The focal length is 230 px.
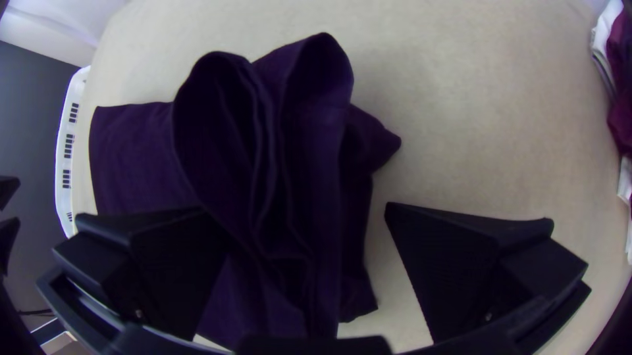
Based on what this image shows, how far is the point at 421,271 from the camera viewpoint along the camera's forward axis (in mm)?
72

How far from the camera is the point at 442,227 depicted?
61mm

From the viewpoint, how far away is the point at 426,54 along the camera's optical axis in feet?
0.410

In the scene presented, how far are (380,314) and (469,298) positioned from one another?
0.328 ft

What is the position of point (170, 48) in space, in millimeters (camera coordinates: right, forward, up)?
(-162, 195, 114)

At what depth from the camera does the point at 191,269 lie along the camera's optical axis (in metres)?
0.061

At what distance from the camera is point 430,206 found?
0.387 feet

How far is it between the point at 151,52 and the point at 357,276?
1.042 ft

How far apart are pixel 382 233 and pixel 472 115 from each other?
0.300 ft

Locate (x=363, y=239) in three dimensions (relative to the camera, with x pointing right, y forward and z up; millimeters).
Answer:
(27, 123, -52)

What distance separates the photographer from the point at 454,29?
4.73 inches

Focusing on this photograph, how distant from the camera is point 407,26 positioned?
5.11 inches

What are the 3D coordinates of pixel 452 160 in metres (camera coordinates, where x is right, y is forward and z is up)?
(0.080, 0.116, -0.006)

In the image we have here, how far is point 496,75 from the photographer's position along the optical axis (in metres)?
0.110

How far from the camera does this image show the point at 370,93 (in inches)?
5.25

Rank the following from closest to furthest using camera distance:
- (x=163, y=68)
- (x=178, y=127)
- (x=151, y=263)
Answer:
(x=151, y=263) < (x=178, y=127) < (x=163, y=68)

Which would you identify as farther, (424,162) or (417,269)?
(424,162)

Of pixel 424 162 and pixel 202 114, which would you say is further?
pixel 424 162

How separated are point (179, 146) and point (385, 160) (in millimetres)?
102

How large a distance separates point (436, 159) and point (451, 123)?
0.079 feet

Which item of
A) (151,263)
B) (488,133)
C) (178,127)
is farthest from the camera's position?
(488,133)

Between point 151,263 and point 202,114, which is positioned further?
point 202,114

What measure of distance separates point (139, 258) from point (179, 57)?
0.708 ft
